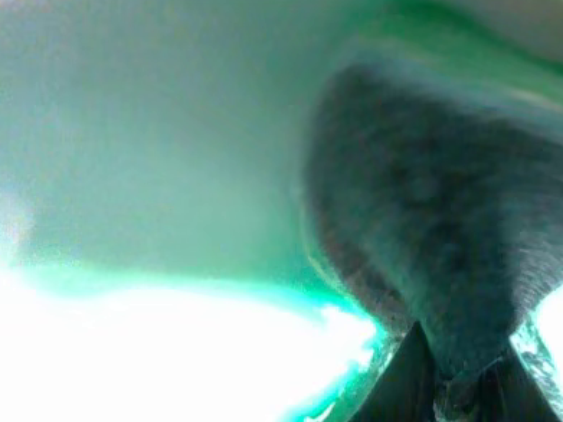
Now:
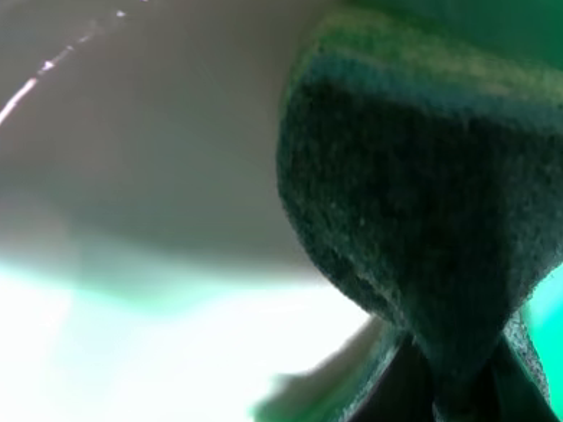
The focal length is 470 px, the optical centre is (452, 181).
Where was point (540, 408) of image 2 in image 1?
on the gripper
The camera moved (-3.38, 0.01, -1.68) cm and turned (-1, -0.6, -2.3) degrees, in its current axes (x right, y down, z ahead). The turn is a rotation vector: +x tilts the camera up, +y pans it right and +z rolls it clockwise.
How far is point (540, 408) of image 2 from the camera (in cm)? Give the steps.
In image 1: it moves with the camera, so can't triangulate
Depth by eye ≈ 6.1 cm
